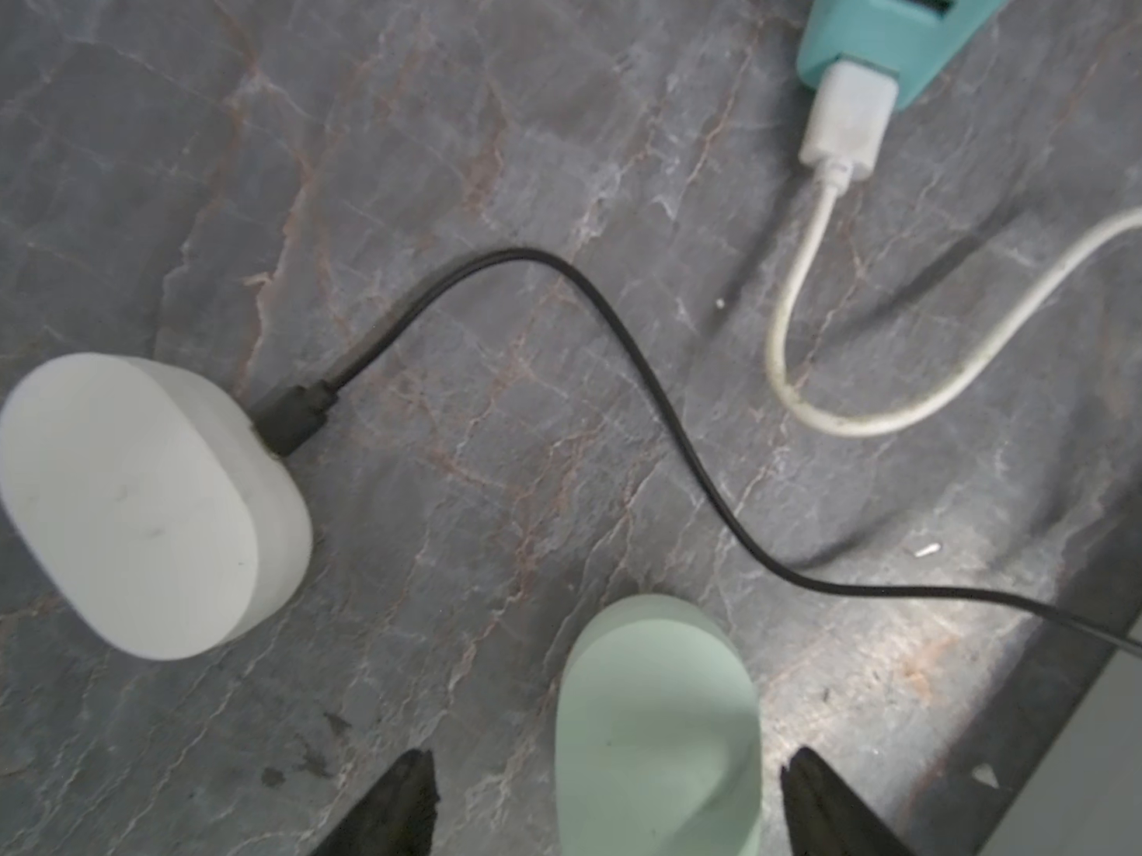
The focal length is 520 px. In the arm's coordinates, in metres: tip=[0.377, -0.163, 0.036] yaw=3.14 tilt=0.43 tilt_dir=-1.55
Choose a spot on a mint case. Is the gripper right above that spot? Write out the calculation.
Mint case: at (660, 814)
Going straight down, the gripper lands at: (607, 753)
Offset right in the image: about 0.011 m
Offset up in the image: about -0.011 m
Image right, in the arm's axes = (cos(yaw), sin(yaw)) = (cos(3.14), sin(3.14)) = (-1.000, 0.002)
Image up, in the arm's axes = (-sin(yaw), cos(yaw)) = (-0.002, -1.000)
Move = offset right * image right + offset up * image up = 0.011 * (-1.000, 0.002) + (-0.011) * (-0.002, -1.000) = (-0.011, 0.011) m
New position = tip + move = (0.377, -0.163) + (-0.011, 0.011) = (0.366, -0.152) m
Length of the move = sqrt((-0.011)^2 + 0.011^2) = 0.016 m
Lined up (within 0.02 m)? 0.016 < 0.02, so yes
